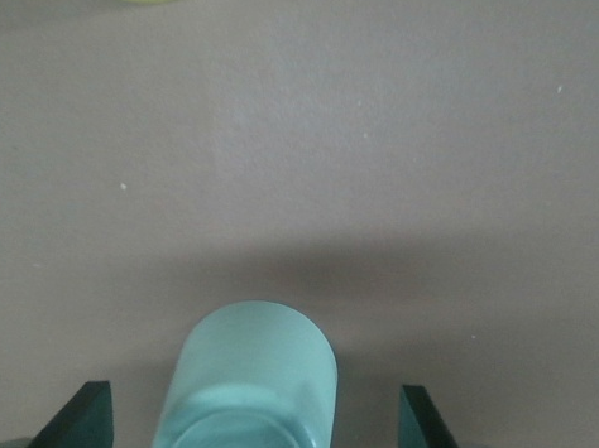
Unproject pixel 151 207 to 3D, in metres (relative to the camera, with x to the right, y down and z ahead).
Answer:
(-0.070, -0.008, 0.229)

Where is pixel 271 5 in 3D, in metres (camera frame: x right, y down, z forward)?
(-0.013, -0.099, 0.221)

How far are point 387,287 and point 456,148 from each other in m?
0.07

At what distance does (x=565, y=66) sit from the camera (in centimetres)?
21.7

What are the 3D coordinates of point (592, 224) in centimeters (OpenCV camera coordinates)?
(13.3, 0.0, 22.2)

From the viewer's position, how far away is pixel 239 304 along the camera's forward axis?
0.23 metres

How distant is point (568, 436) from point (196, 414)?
0.18 meters

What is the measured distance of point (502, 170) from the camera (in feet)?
0.73

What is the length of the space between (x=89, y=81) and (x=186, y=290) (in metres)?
0.11

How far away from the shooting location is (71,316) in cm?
23.5

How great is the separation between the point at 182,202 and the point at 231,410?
111mm

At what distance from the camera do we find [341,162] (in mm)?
224

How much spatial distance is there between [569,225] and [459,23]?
10.4 centimetres

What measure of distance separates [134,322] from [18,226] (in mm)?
73

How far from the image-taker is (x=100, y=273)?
233 millimetres

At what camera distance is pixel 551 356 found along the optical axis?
22.7cm

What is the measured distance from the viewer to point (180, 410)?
5.89 inches

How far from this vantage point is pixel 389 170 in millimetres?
224
